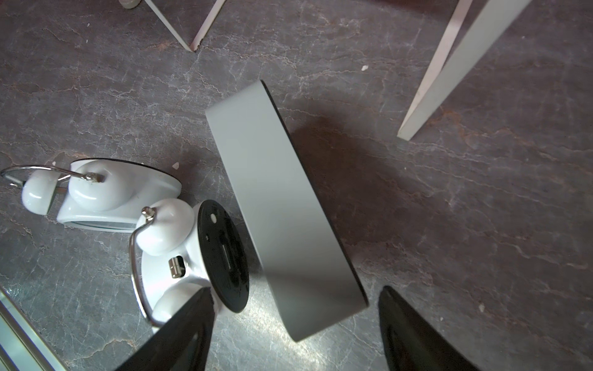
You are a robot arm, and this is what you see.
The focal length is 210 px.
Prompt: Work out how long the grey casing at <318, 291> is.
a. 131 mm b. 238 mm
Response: a

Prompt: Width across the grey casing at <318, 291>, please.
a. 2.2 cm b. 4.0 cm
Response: b

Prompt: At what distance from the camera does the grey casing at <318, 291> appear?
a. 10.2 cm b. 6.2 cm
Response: a

